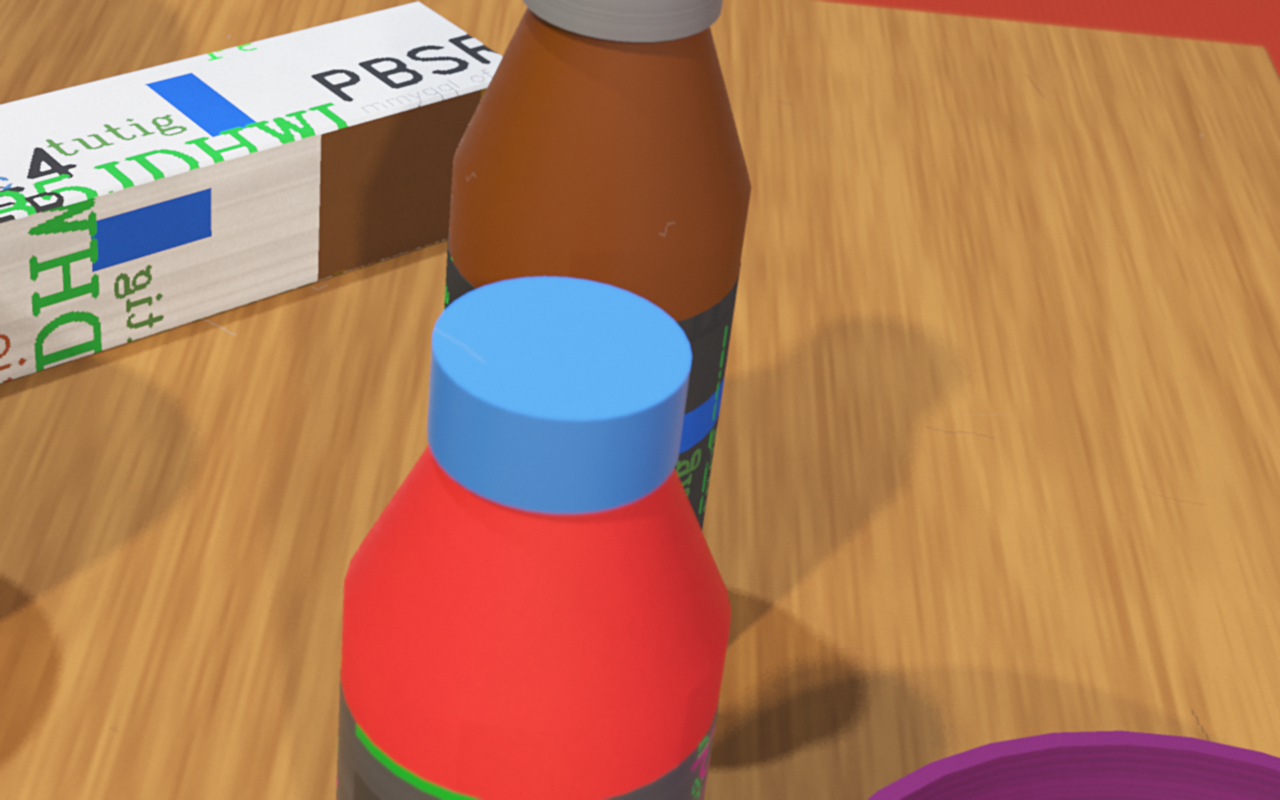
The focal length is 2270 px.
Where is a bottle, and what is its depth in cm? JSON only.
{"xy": [538, 568], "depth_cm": 25.9}
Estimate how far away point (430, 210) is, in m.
0.51
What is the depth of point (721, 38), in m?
0.62
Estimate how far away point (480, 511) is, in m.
0.26
